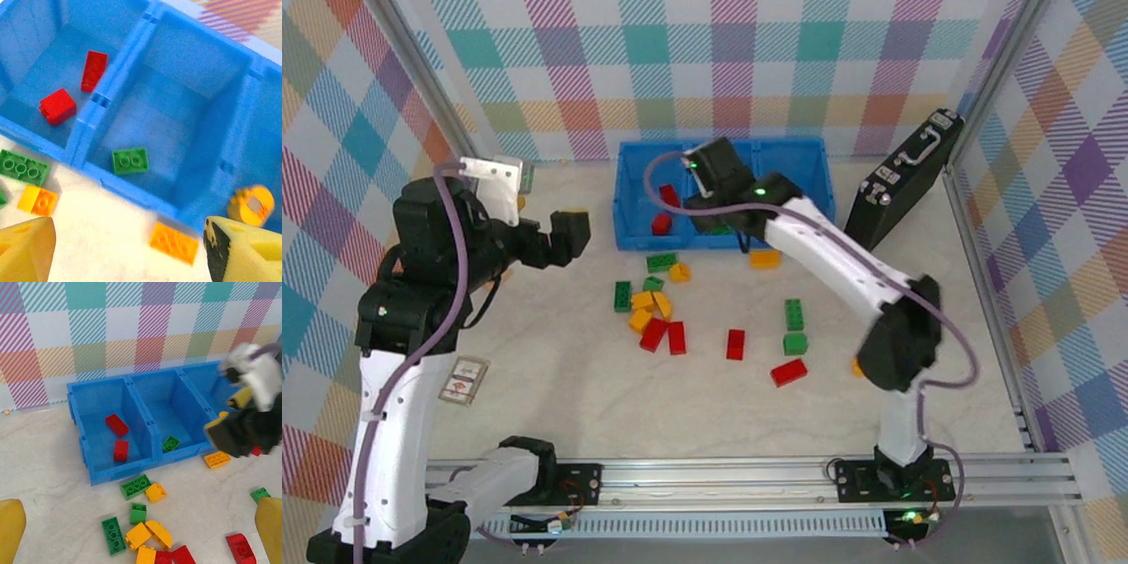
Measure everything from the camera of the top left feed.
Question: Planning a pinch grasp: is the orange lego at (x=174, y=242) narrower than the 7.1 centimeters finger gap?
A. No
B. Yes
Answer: B

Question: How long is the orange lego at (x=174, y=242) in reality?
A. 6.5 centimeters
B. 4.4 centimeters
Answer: A

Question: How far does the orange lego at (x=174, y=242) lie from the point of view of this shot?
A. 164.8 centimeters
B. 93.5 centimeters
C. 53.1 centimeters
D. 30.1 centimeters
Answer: D

